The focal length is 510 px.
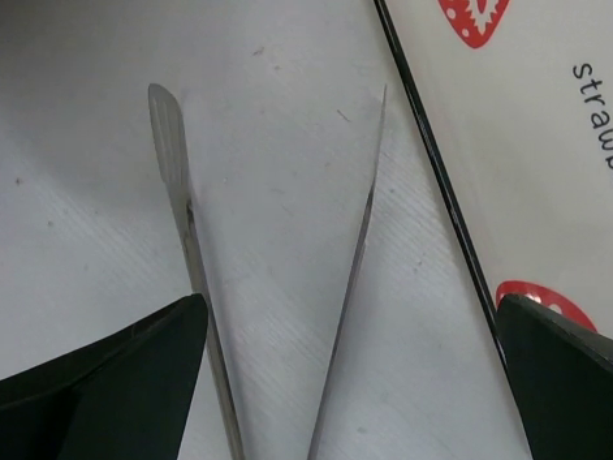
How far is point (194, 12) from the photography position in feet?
1.012

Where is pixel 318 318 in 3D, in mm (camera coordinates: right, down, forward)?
(7, 50, 292)

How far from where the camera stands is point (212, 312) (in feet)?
0.979

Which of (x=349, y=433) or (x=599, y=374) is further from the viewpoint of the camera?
(x=349, y=433)

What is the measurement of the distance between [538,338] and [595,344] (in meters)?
0.014

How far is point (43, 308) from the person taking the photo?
1.015ft

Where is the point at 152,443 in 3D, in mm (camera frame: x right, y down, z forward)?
(-33, 46, 112)

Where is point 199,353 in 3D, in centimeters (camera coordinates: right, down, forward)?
(-3.0, 3.5, 14.6)

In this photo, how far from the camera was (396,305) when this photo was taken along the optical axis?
0.943 feet

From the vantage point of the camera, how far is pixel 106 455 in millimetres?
92

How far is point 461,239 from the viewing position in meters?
0.281

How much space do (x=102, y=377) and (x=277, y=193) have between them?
0.213 m

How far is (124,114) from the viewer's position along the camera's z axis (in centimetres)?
31.0

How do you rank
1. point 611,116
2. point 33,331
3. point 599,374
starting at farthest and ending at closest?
point 33,331, point 611,116, point 599,374

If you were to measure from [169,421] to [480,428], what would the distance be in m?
0.213

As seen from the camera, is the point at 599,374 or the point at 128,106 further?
the point at 128,106

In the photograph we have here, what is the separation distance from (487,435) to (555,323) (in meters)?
0.190

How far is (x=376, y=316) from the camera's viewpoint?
288mm

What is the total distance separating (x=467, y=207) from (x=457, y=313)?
0.197 ft

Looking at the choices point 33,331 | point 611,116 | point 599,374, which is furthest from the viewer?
point 33,331

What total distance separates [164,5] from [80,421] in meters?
0.284

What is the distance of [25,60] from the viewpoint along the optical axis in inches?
12.52
